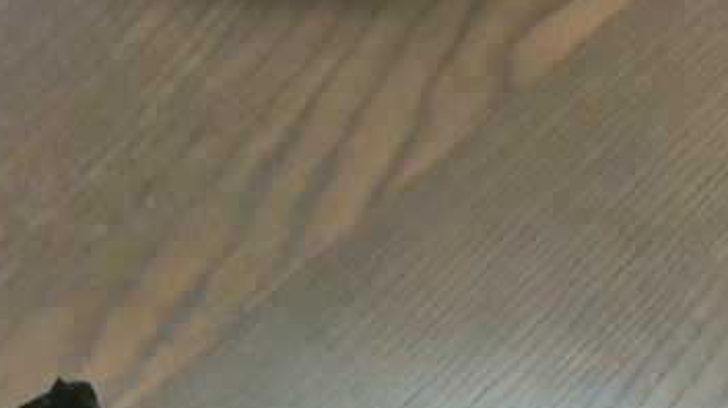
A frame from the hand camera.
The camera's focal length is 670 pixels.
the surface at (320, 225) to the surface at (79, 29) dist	13.1 centimetres
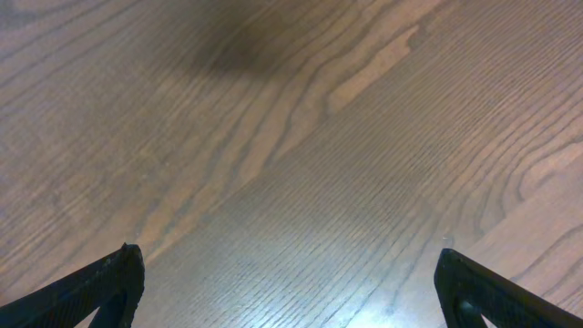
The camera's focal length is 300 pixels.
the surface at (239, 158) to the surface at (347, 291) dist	16.0 centimetres
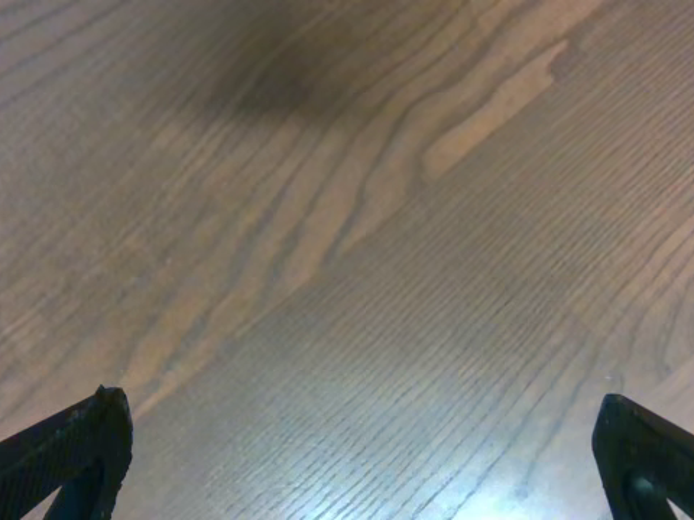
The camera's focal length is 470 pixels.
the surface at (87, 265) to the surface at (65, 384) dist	7.1 centimetres
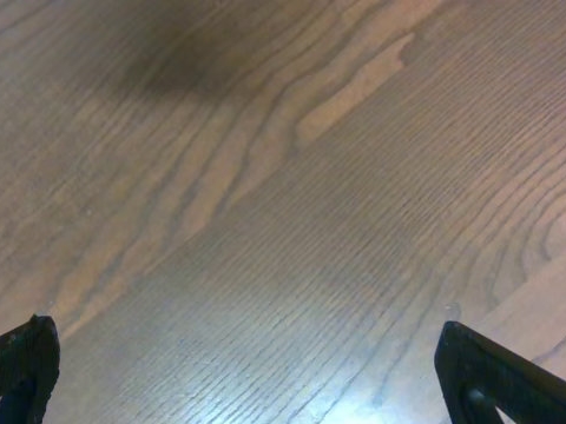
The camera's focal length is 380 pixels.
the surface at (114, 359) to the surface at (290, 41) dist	26.6 centimetres
